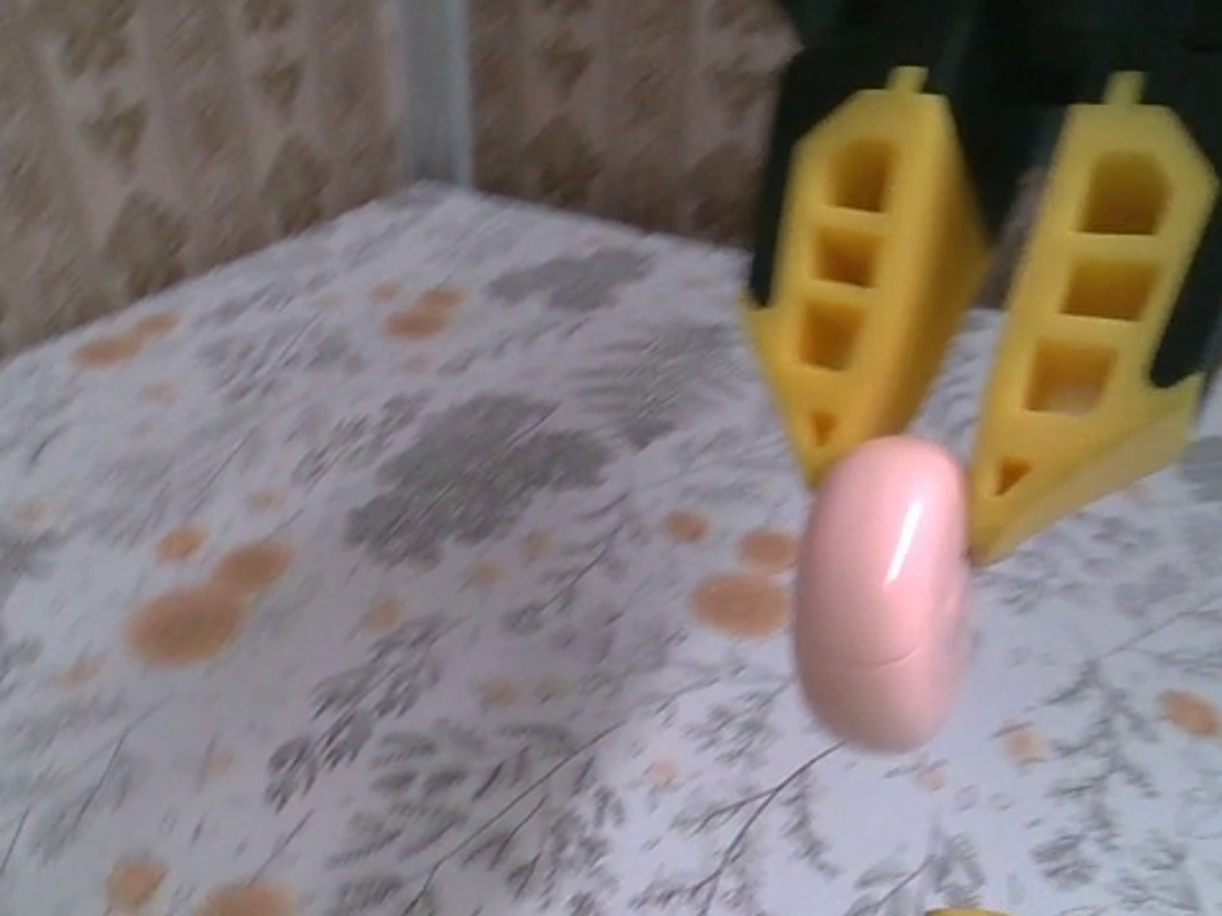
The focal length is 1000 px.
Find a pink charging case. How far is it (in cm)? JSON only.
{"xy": [881, 605], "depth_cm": 13.6}
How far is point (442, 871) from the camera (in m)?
0.303
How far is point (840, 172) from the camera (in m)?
0.150
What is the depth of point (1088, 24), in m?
0.145
